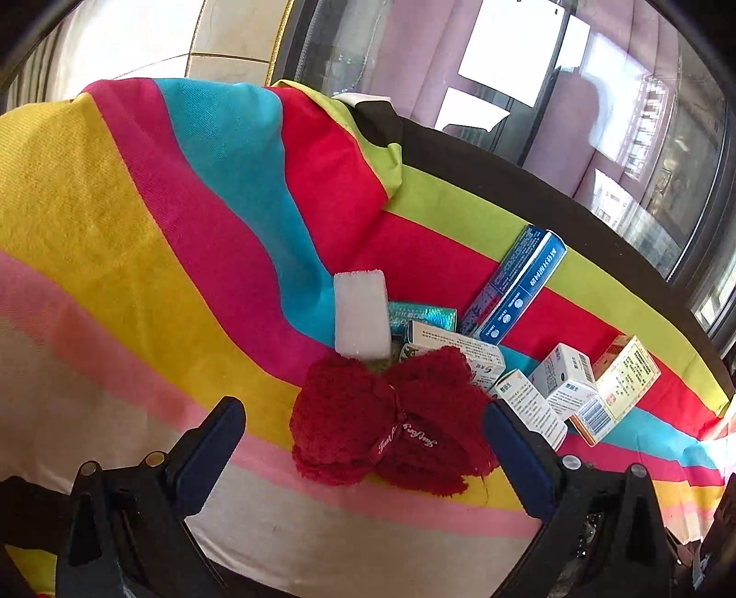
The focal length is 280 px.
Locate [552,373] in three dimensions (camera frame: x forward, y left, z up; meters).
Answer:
(0.170, -0.136, -0.040)

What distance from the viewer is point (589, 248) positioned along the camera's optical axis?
173mm

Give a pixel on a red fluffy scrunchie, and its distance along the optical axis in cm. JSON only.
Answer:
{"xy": [391, 428], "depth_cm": 12.7}

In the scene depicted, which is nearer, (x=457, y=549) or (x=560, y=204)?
(x=457, y=549)

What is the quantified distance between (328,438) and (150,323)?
11.5 cm

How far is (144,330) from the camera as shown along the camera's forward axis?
123 millimetres

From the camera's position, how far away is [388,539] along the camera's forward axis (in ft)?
0.391

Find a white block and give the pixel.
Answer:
[361,313]

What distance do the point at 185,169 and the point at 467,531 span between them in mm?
252

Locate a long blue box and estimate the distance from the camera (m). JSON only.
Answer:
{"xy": [520, 285], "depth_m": 0.177}

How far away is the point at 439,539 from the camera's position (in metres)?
0.122

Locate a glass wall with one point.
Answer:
(575,115)

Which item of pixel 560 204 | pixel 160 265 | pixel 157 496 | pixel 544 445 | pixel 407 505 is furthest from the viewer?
pixel 560 204

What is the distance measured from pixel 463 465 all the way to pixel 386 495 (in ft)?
0.155

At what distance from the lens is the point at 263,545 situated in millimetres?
100

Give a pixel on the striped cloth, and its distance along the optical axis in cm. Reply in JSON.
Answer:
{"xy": [138, 258], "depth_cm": 10.2}

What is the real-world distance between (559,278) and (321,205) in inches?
7.68

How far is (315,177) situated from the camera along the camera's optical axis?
0.164 m

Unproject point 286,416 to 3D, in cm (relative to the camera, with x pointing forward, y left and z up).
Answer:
(15.9, 4.7, -6.0)

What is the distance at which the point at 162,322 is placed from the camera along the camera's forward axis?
5.19 inches

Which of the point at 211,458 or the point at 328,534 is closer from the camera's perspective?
the point at 211,458

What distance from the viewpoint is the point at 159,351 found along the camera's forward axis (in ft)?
0.448
